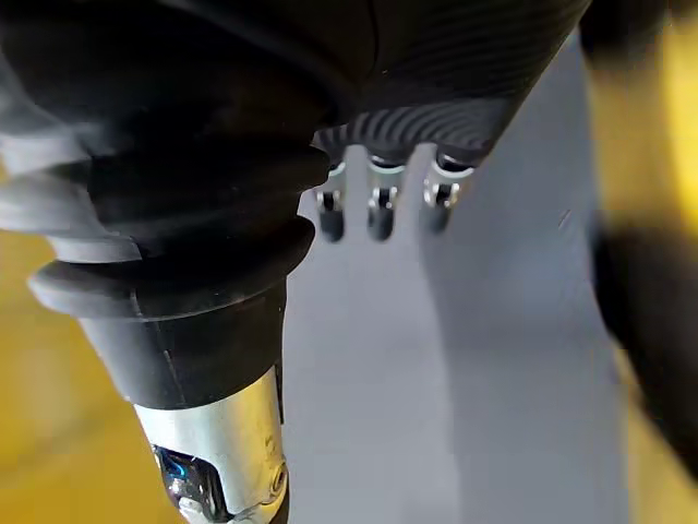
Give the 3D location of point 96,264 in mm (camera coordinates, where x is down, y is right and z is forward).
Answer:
(-2, -45, 61)

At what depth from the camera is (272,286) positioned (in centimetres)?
7.5

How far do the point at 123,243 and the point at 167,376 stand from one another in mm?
36

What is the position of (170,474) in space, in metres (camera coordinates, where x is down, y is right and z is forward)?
(0.057, -0.049, 0.094)

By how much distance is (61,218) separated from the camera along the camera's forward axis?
0.171 feet

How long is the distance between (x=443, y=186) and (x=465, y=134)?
0.06 meters

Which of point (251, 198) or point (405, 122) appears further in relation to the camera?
point (405, 122)

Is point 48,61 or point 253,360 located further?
point 253,360

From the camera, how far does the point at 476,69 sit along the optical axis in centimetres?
7.4

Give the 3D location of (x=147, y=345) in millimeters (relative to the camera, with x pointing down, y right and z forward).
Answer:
(16, -43, 73)

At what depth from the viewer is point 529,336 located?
17.63 inches

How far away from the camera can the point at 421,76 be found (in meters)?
0.07

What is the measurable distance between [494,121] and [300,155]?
0.210 ft

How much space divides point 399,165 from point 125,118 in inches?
4.50

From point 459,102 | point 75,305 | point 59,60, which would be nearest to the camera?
point 59,60

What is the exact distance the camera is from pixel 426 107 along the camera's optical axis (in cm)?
8.5

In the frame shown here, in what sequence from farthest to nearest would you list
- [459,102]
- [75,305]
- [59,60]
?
[459,102] > [75,305] > [59,60]

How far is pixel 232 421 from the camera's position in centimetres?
9.3

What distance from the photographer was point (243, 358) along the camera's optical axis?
83mm

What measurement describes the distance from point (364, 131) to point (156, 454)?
10.9 centimetres

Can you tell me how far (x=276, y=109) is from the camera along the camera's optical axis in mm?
57

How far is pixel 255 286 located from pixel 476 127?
3.10 inches
